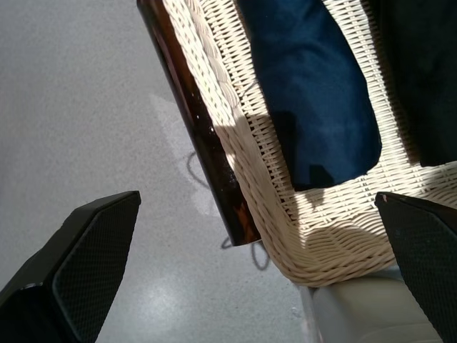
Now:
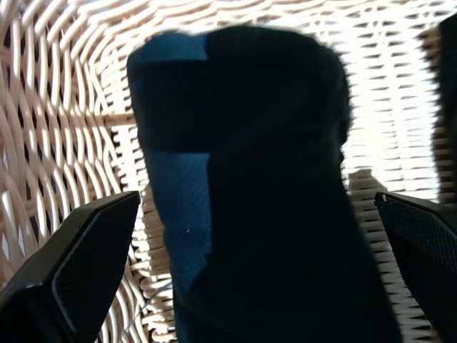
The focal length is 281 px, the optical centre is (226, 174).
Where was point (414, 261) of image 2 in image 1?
on the gripper
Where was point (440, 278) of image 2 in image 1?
on the gripper
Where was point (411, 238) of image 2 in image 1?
on the gripper
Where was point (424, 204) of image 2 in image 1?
on the gripper
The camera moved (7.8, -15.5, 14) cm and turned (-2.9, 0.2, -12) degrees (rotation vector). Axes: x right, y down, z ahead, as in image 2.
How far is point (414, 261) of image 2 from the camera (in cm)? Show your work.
Match in image 1: it moves with the camera, so can't triangulate
Depth by eye ≈ 8.0 cm
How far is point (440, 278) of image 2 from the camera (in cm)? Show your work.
Match in image 1: it moves with the camera, so can't triangulate
Depth by eye ≈ 7.0 cm
